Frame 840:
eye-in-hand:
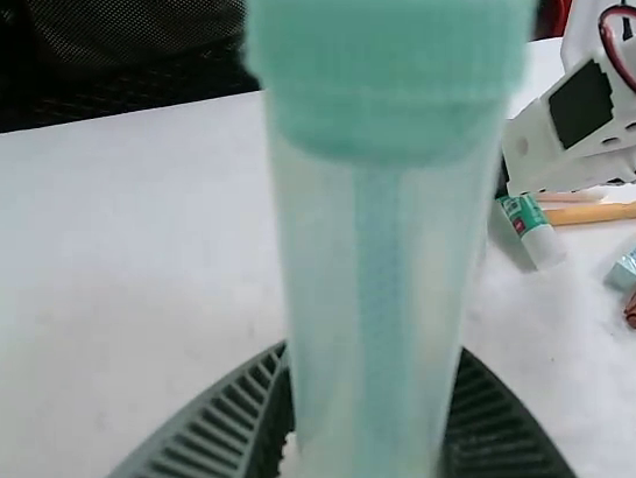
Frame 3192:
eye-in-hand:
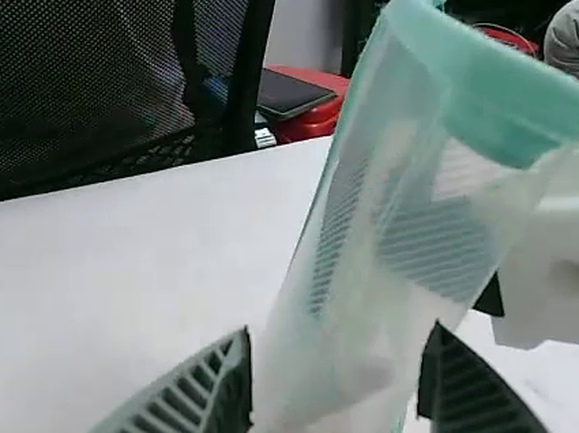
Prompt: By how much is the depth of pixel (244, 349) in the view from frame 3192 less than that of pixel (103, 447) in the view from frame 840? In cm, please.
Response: 12.6 cm

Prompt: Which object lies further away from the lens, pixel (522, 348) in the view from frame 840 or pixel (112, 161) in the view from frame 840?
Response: Pixel (112, 161) in the view from frame 840

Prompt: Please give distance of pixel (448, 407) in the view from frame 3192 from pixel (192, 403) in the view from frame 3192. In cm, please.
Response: 4.5 cm

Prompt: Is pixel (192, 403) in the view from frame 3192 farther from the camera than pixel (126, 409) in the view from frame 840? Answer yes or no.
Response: No

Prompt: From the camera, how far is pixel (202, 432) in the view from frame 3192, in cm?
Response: 9.8 cm

